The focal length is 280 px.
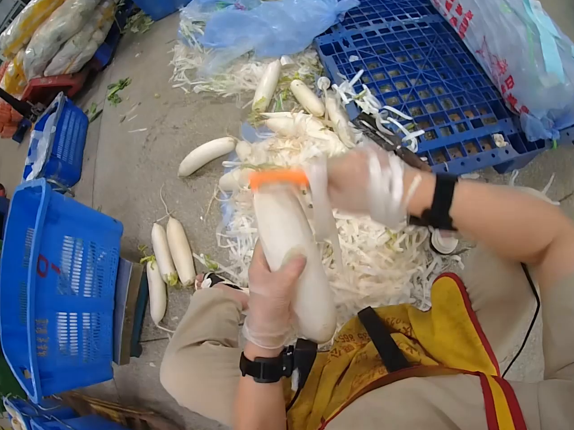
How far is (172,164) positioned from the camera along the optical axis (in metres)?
1.041

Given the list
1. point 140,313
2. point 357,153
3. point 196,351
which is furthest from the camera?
point 140,313

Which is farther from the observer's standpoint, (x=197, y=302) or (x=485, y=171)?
(x=485, y=171)

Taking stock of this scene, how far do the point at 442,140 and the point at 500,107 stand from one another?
248 millimetres

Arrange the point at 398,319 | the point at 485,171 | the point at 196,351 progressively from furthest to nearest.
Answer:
the point at 485,171, the point at 398,319, the point at 196,351

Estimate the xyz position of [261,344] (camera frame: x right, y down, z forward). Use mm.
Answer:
(-32, 155, 304)

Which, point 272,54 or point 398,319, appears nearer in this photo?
point 398,319

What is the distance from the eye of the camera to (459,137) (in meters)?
0.613

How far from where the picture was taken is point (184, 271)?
841 millimetres

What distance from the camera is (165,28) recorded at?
4.727 feet

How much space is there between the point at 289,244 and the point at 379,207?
0.357 feet

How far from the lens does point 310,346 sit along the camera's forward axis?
0.332 m

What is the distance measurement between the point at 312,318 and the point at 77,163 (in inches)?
64.16

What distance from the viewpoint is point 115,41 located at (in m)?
1.735

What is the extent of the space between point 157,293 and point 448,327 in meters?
0.867

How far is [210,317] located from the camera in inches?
21.48

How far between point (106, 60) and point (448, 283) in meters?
2.580

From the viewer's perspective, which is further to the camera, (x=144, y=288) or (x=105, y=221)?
(x=144, y=288)

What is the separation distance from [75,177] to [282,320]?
1595mm

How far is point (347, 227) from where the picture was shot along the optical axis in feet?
2.304

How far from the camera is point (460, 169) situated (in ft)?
1.940

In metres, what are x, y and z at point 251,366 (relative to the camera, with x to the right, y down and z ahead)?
(-0.044, 0.185, 0.301)

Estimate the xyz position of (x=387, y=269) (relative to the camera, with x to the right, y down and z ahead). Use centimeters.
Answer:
(23.5, 12.7, 61.3)
